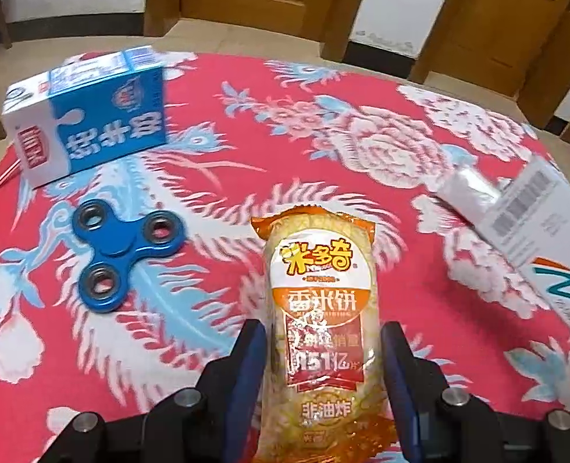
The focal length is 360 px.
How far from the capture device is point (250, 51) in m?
1.50

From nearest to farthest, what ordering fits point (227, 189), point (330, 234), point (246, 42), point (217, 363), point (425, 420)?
point (425, 420) < point (217, 363) < point (330, 234) < point (227, 189) < point (246, 42)

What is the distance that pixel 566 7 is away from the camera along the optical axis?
1303 mm

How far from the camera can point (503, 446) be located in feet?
0.17

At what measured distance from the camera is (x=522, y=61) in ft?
5.51

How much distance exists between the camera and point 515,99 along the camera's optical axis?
1901 millimetres

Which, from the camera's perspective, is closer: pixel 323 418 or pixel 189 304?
pixel 323 418

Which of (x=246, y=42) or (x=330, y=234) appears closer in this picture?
(x=330, y=234)

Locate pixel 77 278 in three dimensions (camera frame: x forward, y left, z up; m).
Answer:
(0.171, 0.115, -0.025)

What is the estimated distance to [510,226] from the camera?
144 millimetres

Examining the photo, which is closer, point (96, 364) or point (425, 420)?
point (425, 420)

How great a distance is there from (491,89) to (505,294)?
2229 millimetres

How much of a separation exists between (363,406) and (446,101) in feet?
1.24

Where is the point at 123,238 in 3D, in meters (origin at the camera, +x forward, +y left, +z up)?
(0.182, 0.089, -0.003)

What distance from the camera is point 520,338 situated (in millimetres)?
191

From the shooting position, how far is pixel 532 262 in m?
0.14

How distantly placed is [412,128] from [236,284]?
229mm

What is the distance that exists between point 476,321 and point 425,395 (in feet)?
0.49

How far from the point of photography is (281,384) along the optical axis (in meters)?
0.11

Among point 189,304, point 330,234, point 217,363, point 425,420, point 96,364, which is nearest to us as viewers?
point 425,420

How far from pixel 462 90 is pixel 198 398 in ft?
6.94

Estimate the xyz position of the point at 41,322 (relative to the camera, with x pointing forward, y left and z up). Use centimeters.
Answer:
(15.3, 13.0, -4.6)

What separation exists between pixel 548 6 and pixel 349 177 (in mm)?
2208
